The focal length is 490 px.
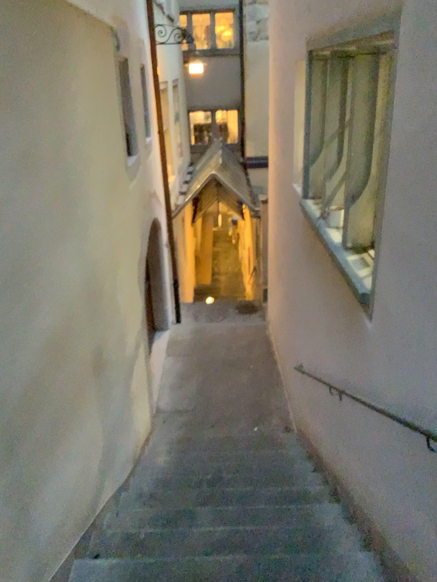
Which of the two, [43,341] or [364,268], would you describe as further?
[364,268]

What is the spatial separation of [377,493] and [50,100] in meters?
2.57

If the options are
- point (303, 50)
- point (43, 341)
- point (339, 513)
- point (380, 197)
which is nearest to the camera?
point (43, 341)

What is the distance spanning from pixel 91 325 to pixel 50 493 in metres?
1.02

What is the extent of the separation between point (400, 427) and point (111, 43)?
11.5 feet

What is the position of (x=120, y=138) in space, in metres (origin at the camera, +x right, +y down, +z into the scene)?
(-0.82, -1.24, 4.11)

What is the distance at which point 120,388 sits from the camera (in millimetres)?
3777

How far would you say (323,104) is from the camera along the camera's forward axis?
3840 millimetres

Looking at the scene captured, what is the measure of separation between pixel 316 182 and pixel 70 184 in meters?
2.22

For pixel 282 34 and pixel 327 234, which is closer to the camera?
pixel 327 234

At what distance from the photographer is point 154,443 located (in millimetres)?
4992

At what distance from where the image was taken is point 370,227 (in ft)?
9.79

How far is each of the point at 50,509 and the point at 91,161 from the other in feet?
6.55

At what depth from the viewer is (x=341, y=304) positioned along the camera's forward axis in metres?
3.27

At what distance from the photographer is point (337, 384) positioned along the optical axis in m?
3.45

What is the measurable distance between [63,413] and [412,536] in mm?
1682

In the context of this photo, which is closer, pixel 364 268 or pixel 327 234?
pixel 364 268

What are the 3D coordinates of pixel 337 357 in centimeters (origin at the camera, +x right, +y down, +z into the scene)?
(83, 51, 339)

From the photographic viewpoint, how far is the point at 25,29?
203 cm

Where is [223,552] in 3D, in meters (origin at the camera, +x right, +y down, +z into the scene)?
(0.03, 1.41, 2.56)

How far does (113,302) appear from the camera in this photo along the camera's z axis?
3.62 metres

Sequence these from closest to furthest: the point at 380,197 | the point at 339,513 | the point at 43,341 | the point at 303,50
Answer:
the point at 43,341 < the point at 380,197 < the point at 339,513 < the point at 303,50

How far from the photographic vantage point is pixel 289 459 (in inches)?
171
